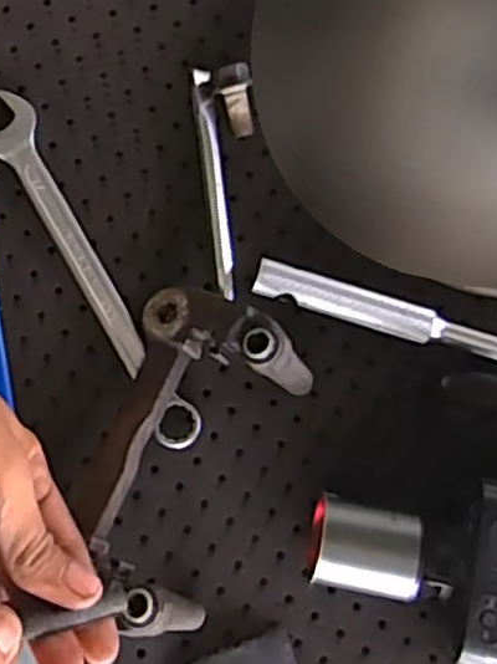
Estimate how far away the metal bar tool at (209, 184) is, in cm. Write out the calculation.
Edges: (199, 69), (230, 299)
Real size parallel to the image plane ≈ 12.4 cm
Apparent size = sqrt((230 - 199)^2 + (299 - 69)^2) = 232 px
Focal length ≈ 810 px
Distance from the camera = focal length * real size / apparent size = 810 * 12.4 / 232 = 43.3 cm
